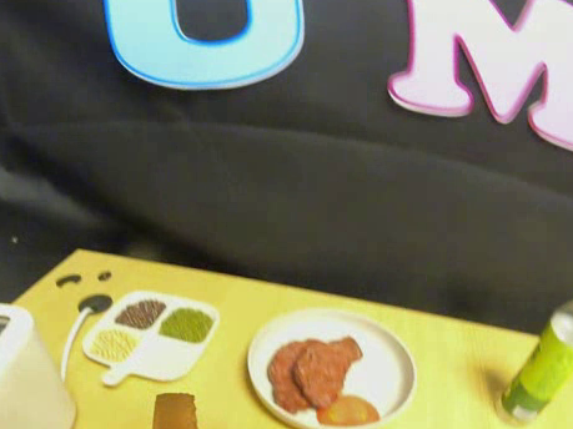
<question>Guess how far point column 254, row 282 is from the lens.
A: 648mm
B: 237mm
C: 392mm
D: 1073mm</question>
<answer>A</answer>
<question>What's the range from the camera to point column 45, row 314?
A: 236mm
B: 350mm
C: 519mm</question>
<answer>C</answer>
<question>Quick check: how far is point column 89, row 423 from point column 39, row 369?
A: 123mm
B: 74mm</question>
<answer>A</answer>
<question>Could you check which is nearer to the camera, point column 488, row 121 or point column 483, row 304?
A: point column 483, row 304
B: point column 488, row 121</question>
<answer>B</answer>
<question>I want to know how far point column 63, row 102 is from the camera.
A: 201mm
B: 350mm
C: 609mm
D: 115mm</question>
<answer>C</answer>
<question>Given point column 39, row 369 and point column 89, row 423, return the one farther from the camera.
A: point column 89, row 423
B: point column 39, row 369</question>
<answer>A</answer>
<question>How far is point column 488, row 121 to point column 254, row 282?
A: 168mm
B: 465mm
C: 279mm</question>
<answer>B</answer>
